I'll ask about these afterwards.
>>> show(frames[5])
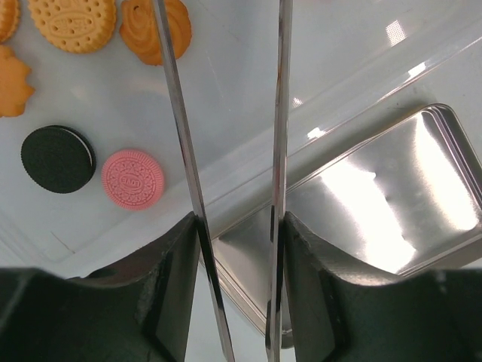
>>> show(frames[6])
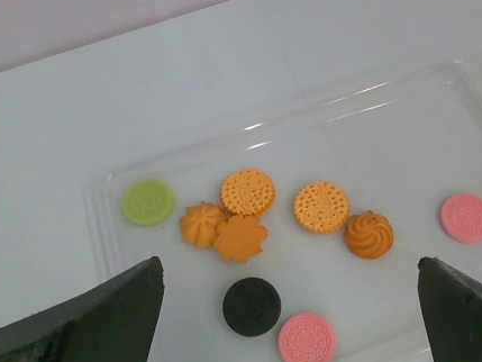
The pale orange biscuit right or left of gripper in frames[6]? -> right
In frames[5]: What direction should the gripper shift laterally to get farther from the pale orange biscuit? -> right
